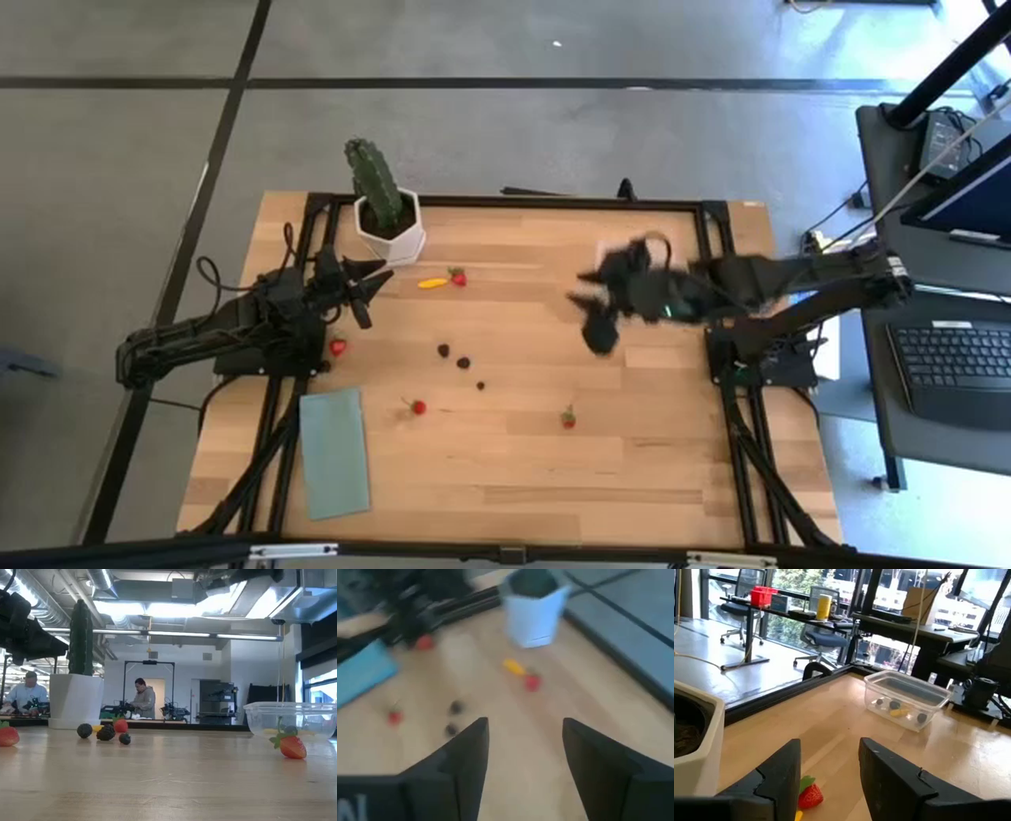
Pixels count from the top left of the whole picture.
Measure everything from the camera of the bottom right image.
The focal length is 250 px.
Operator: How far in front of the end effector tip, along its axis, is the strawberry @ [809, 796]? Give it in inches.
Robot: 6 inches from the fingertips.
